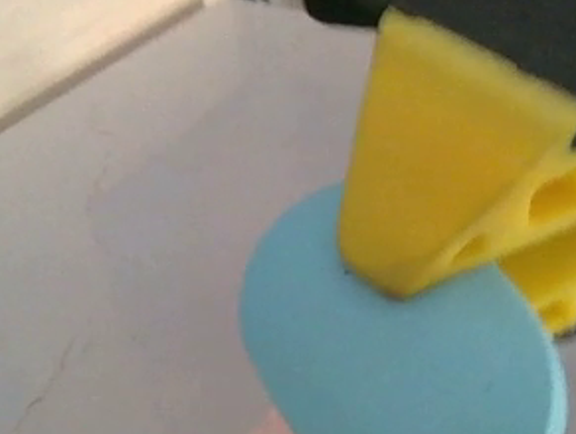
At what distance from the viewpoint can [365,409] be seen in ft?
0.360

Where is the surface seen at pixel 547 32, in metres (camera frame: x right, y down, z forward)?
(0.035, -0.025, 0.104)

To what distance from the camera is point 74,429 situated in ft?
1.254

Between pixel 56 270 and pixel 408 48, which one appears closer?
pixel 408 48

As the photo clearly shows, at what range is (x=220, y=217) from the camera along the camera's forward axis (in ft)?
1.658

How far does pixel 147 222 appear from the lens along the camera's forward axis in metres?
0.509

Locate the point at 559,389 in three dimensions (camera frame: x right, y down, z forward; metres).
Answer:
(0.038, 0.024, 0.105)

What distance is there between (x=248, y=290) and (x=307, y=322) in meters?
0.013

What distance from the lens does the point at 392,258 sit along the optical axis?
11.2 cm

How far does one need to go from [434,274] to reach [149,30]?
0.685 m

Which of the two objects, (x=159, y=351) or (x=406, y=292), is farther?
(x=159, y=351)

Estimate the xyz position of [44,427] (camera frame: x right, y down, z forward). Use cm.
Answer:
(-11.9, 10.4, 38.6)

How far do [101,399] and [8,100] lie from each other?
33.4cm

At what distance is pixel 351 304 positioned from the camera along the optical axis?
116 millimetres

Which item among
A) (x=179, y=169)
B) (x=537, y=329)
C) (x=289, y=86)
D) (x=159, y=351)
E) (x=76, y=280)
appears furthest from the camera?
(x=289, y=86)

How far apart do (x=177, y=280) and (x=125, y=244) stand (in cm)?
5.1

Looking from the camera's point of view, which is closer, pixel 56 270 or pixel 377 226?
pixel 377 226

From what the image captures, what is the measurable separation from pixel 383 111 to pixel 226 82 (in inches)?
21.59

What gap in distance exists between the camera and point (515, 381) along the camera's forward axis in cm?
10.4

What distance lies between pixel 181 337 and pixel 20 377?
8.5 cm

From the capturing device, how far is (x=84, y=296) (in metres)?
0.460

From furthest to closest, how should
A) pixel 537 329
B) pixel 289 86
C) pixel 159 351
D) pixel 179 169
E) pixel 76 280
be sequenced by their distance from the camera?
pixel 289 86, pixel 179 169, pixel 76 280, pixel 159 351, pixel 537 329

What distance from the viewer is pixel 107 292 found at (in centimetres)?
45.9
